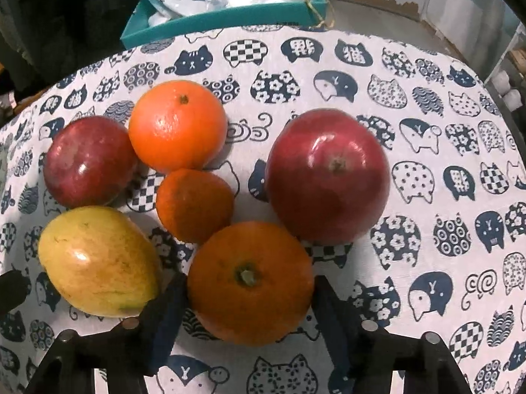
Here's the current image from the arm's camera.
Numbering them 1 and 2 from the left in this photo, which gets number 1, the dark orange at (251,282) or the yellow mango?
The yellow mango

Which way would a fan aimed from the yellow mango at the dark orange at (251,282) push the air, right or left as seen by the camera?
Right

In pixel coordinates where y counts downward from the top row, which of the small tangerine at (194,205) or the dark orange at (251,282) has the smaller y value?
The small tangerine

